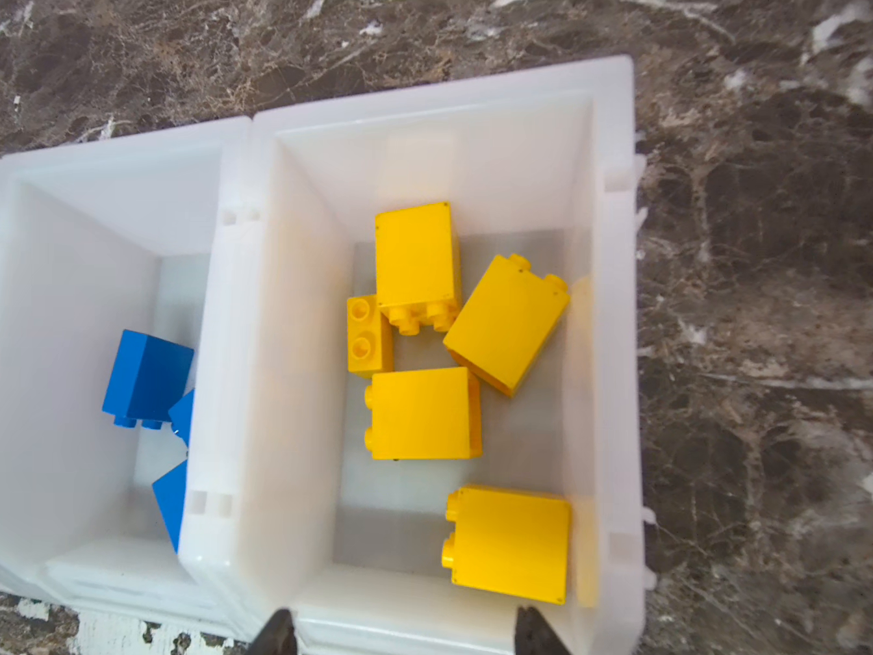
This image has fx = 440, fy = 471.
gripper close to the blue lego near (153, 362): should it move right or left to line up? Left.
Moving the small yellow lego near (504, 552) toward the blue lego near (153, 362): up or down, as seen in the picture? Up.
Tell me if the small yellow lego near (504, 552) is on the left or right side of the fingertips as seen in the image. Right.
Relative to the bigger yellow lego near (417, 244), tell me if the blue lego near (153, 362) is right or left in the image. Left.
